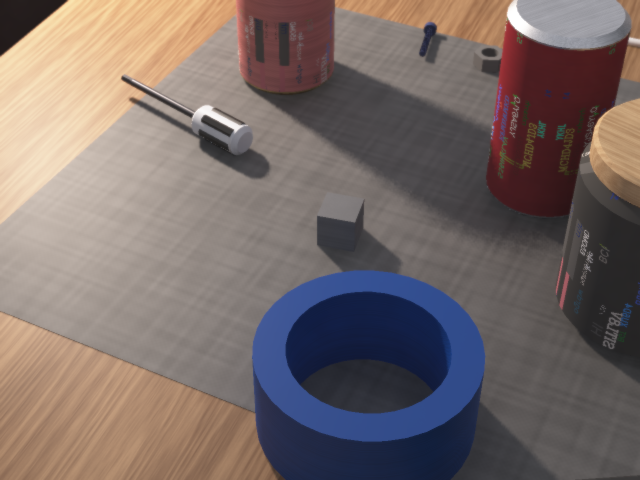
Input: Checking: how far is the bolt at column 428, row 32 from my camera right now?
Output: Roughly 78.9 centimetres from the viewpoint.
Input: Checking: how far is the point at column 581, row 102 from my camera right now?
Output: Roughly 58.3 centimetres from the viewpoint.
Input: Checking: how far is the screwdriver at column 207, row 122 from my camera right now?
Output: Roughly 68.2 centimetres from the viewpoint.
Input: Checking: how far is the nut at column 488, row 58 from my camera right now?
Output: Roughly 75.6 centimetres from the viewpoint.
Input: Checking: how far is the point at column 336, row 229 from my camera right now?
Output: Roughly 61.1 centimetres from the viewpoint.
